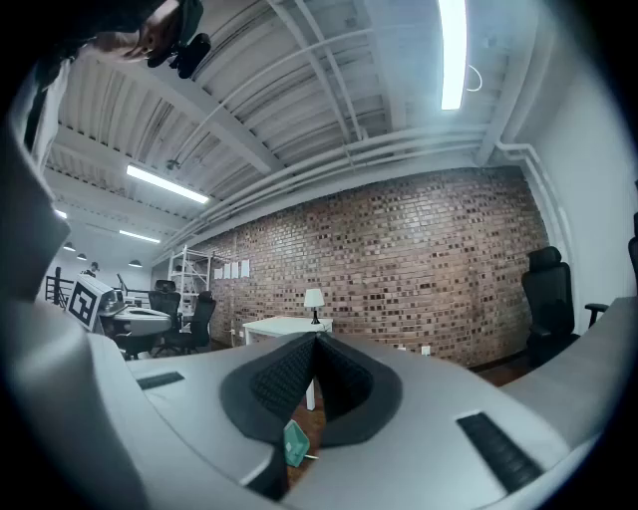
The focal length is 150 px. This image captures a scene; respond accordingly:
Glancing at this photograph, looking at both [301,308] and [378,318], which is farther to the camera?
[301,308]

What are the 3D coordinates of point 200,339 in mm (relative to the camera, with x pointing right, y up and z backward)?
(-1621, -1171, -1596)

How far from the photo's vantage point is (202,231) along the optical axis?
3.280 metres

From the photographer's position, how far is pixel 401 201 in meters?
1.556

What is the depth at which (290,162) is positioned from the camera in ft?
6.502

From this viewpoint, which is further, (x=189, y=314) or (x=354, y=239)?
(x=189, y=314)

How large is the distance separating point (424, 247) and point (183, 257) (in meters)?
3.763

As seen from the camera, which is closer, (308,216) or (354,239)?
(354,239)

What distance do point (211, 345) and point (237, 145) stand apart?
10.772 ft

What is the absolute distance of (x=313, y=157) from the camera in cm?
152.2

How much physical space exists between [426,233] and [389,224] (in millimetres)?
410

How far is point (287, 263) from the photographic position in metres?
2.024

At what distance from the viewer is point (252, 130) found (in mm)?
1406

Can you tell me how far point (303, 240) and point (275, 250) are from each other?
1.562 feet

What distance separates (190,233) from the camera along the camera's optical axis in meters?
3.139

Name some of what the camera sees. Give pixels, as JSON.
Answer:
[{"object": "dustpan", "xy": [294, 442]}]

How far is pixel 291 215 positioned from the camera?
2.148 meters

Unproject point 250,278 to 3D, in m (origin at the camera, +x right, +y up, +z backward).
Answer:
(-1.086, -0.389, -2.267)
